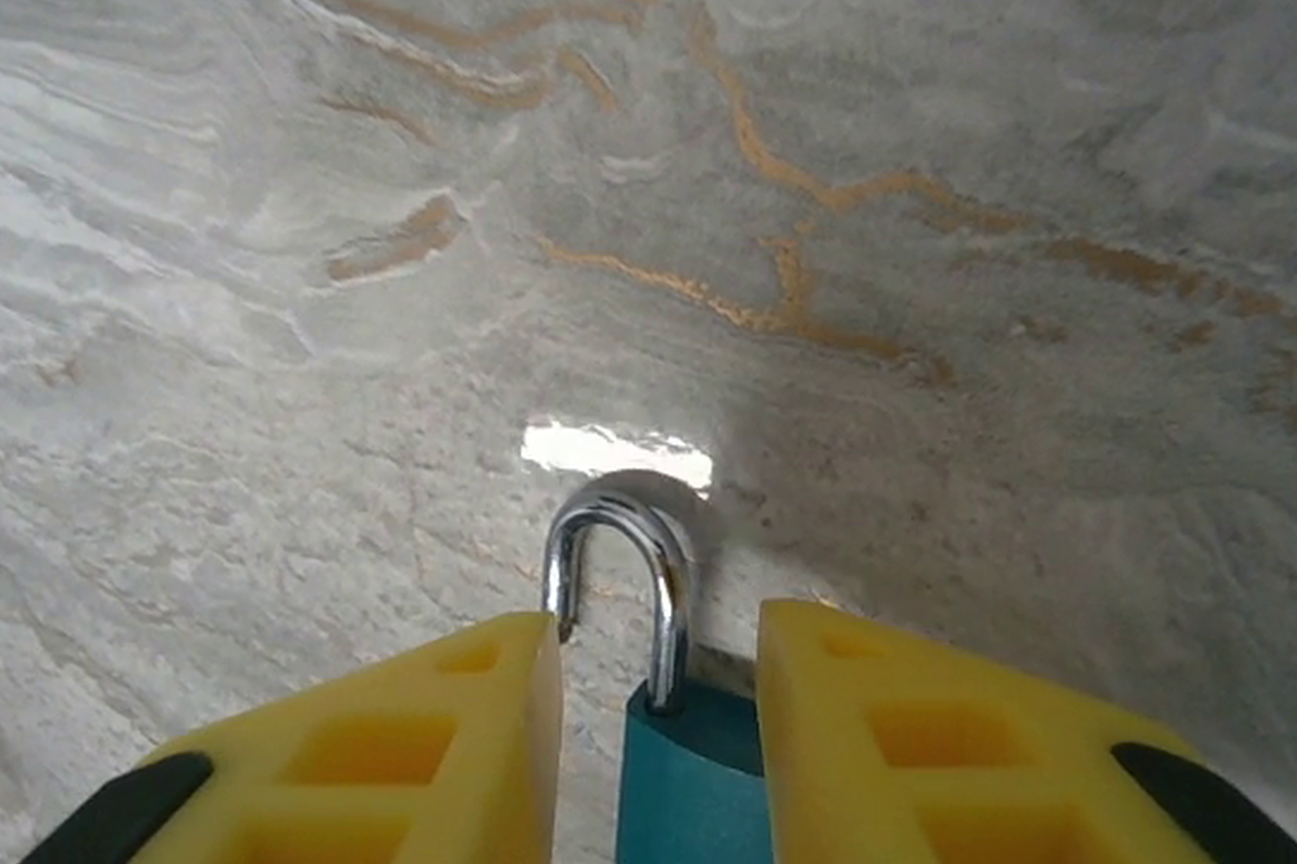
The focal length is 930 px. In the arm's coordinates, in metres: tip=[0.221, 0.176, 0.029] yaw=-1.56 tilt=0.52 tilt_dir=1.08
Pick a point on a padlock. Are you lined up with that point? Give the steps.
Padlock: at (679, 750)
Where the gripper would land: (719, 579)
Error right in the image: about -0.001 m
Error up in the image: about -0.017 m
Image right, in the arm's axes = (cos(yaw), sin(yaw)) = (cos(-1.56), sin(-1.56)) = (0.011, -1.000)
Image up, in the arm's axes = (-sin(yaw), cos(yaw)) = (1.000, 0.011)
Move = error right * image right + error up * image up = -0.001 * (0.011, -1.000) + (-0.017) * (1.000, 0.011) = (-0.017, 0.001) m
New position = tip + move = (0.221, 0.176) + (-0.017, 0.001) = (0.204, 0.177) m
Distance to move = sqrt((-0.017)^2 + 0.001^2) = 0.017 m
Lined up (within 0.02 m)? 0.017 < 0.02, so yes
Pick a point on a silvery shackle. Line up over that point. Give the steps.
Silvery shackle: at (610, 548)
Where the gripper would land: (719, 579)
Error right in the image: about -0.014 m
Error up in the image: about 0.000 m
Image right, in the arm's axes = (cos(yaw), sin(yaw)) = (cos(-1.56), sin(-1.56)) = (0.011, -1.000)
Image up, in the arm's axes = (-sin(yaw), cos(yaw)) = (1.000, 0.011)
Move = error right * image right + error up * image up = -0.014 * (0.011, -1.000) + 0.000 * (1.000, 0.011) = (0.000, 0.014) m
New position = tip + move = (0.221, 0.176) + (0.000, 0.014) = (0.221, 0.190) m
Distance to move = sqrt(0.000^2 + 0.014^2) = 0.014 m
Lined up before moving (within 0.02 m)? 0.014 < 0.02, so yes
